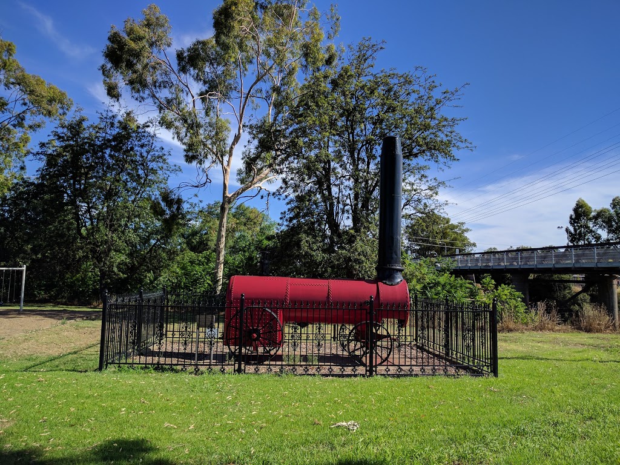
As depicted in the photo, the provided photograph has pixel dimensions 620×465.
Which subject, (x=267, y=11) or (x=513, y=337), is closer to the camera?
(x=513, y=337)

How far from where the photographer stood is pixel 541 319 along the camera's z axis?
1611 cm

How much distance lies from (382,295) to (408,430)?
4.69 meters

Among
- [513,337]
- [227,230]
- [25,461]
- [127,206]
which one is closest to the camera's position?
[25,461]

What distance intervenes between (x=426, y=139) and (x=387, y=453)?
18469 mm

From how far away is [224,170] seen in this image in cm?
2311

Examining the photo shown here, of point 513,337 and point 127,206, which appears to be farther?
point 127,206

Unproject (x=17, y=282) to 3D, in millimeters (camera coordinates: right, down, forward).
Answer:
(-18299, 3129, 26047)

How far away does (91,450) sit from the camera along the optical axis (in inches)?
157

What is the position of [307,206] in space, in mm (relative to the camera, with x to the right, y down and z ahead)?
(-129, -1219, 19703)

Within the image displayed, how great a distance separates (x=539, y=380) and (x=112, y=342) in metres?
7.98

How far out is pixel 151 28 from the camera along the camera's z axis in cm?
2272

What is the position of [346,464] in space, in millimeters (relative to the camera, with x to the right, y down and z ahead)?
(332, 2107, 3773)

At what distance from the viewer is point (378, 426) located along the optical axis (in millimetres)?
4801

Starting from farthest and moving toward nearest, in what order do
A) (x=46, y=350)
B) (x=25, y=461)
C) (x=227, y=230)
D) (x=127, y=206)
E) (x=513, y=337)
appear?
(x=227, y=230) → (x=127, y=206) → (x=513, y=337) → (x=46, y=350) → (x=25, y=461)

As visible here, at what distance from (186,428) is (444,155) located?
19084 millimetres

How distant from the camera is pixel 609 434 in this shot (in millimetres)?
4484

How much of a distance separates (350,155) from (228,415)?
1691 centimetres

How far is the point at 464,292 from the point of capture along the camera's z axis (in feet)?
55.9

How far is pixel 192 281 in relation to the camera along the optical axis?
2419 centimetres

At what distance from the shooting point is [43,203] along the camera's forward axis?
2236 centimetres

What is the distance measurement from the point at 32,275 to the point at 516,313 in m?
26.7
